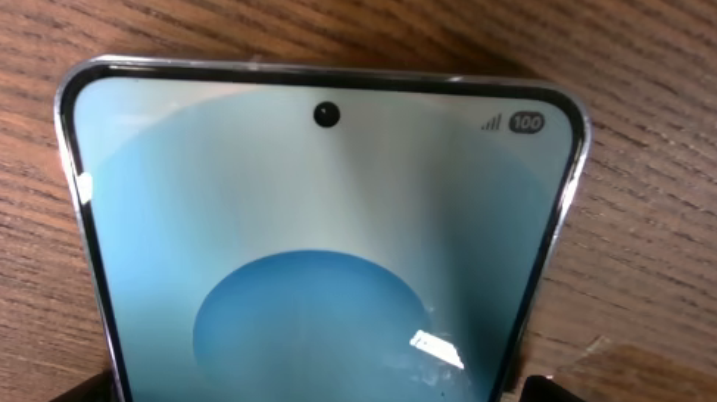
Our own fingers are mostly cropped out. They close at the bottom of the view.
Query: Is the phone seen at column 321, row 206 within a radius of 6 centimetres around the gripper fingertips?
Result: Yes.
